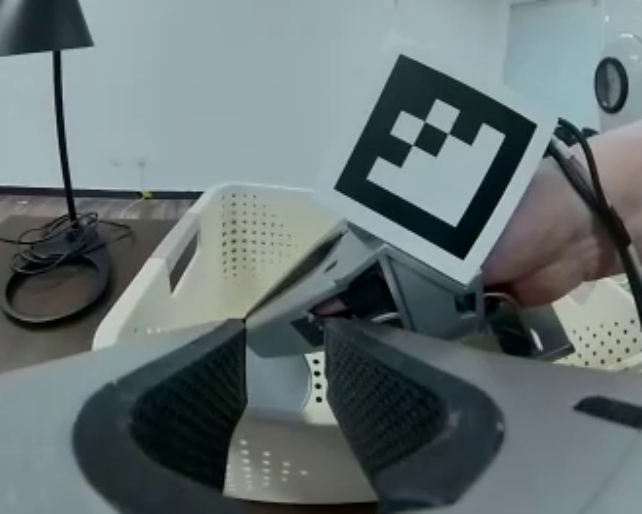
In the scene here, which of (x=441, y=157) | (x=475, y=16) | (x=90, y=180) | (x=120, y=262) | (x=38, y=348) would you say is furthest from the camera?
(x=475, y=16)

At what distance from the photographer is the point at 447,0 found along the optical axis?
7.310ft

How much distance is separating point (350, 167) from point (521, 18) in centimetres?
381.4

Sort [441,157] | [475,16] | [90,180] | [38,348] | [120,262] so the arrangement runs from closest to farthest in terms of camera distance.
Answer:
[441,157]
[38,348]
[120,262]
[90,180]
[475,16]

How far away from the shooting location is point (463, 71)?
0.079 m

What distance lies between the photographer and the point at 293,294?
0.507 ft

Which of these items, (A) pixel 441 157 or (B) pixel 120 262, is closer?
(A) pixel 441 157

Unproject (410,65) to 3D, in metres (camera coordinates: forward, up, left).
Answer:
(0.081, 0.060, -0.031)

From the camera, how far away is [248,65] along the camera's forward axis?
201.5 centimetres

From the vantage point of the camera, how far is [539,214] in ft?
0.337

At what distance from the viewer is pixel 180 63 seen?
5.977 ft

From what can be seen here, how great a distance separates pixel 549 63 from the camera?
83.02 inches

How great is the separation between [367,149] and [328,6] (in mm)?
2796

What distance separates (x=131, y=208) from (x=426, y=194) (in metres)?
2.570

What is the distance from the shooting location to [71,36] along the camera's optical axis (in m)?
0.162

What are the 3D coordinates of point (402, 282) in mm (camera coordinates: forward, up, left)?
(112, -10, -30)

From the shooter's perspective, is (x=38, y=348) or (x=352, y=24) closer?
(x=38, y=348)

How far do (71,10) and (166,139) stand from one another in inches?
91.59

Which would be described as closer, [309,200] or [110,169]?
[309,200]

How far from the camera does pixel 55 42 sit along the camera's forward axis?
0.151 metres

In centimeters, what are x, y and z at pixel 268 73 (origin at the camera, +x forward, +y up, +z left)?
(210.2, 151.9, 42.2)

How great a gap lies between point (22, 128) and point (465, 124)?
309.2 centimetres

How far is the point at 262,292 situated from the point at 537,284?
0.296 meters
